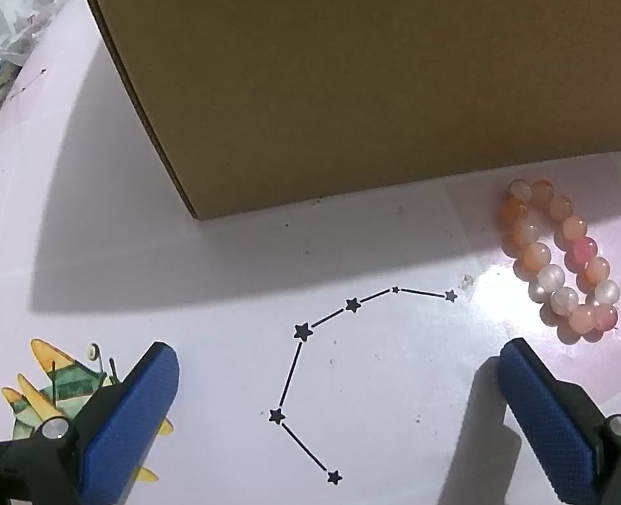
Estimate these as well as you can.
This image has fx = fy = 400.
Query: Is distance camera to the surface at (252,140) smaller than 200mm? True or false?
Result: true
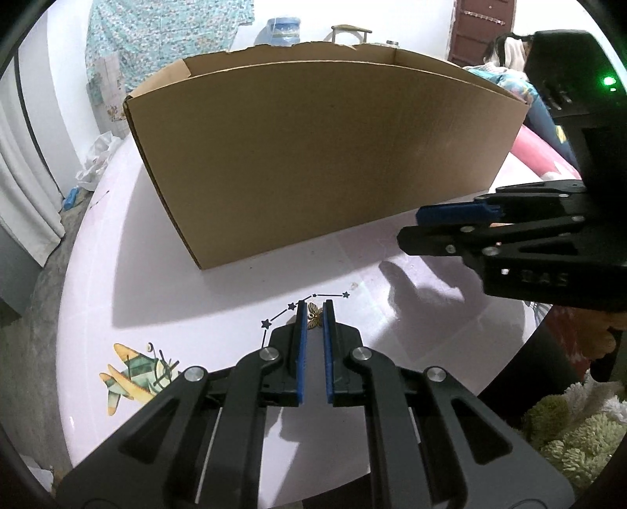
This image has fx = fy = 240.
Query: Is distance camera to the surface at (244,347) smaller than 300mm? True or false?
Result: true
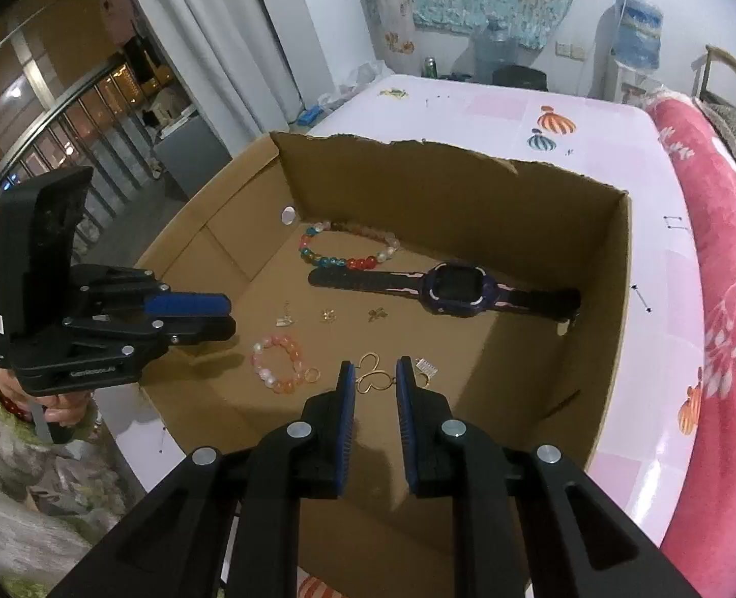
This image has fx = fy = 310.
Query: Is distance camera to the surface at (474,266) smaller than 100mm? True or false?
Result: false
